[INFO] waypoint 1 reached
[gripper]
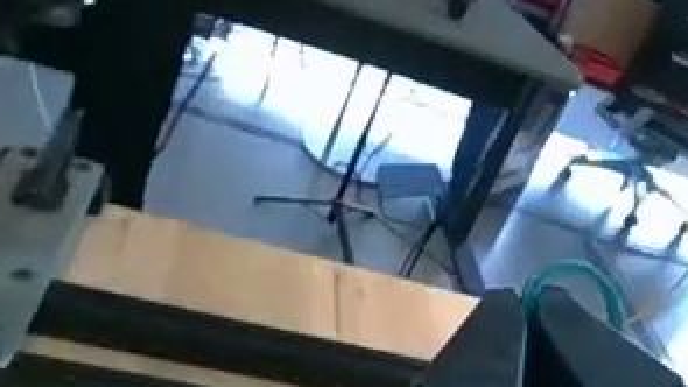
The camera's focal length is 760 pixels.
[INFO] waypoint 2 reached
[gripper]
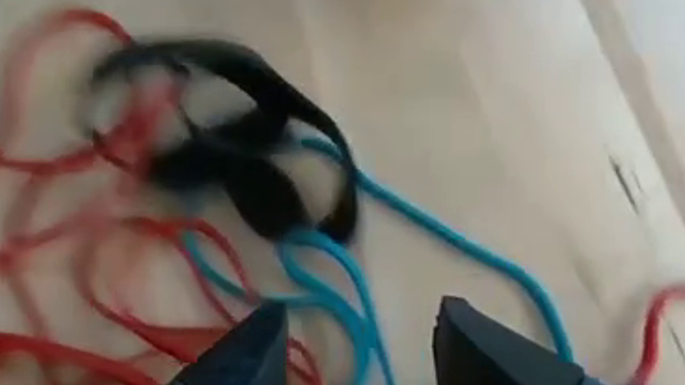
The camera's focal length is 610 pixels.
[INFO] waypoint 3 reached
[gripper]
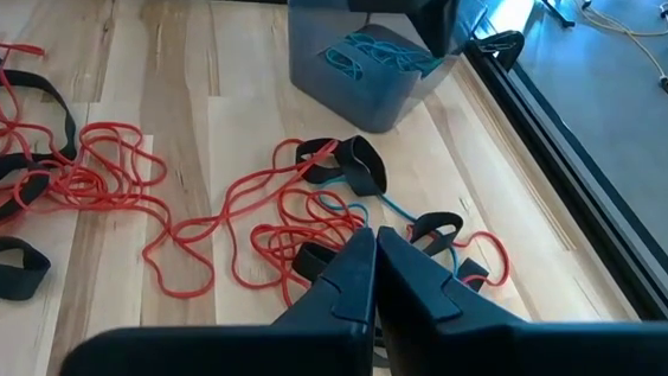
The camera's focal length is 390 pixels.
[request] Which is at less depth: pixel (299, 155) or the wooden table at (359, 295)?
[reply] The wooden table at (359, 295).
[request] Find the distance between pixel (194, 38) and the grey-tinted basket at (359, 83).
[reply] 0.20 metres.
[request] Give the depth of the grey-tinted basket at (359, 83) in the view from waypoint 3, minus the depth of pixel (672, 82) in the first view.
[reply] -1.58 metres.
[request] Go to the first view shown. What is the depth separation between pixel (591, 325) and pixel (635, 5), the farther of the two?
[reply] 1.83 metres.
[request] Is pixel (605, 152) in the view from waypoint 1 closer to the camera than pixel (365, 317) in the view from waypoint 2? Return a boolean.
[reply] False
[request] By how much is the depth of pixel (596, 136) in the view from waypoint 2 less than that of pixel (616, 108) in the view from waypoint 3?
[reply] 1.95 metres.
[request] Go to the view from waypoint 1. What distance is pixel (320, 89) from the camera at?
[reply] 3.30 metres.
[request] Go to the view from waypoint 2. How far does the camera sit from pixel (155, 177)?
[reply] 0.15 metres.
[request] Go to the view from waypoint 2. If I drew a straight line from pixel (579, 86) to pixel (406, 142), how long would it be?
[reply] 0.06 metres.
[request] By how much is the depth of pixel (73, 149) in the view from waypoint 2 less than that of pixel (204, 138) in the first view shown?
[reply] 2.57 metres.
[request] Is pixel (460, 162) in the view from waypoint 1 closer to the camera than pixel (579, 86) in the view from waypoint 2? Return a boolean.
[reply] False
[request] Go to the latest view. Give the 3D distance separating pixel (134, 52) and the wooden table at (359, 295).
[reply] 0.40 metres.
